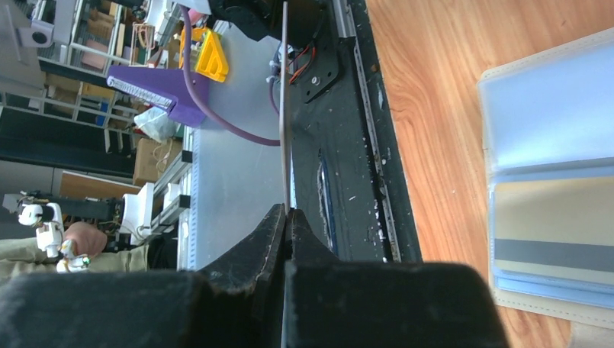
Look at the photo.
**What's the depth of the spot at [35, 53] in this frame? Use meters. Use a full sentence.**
The spot at [35, 53] lies at roughly 0.708 m from the camera.

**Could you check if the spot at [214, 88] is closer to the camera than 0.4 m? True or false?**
False

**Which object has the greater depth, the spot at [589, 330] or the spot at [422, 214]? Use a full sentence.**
Checking the spot at [589, 330] against the spot at [422, 214], the farther from the camera turns out to be the spot at [422, 214].

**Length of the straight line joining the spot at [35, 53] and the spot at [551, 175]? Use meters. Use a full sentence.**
The Euclidean distance from the spot at [35, 53] to the spot at [551, 175] measures 0.946 m.

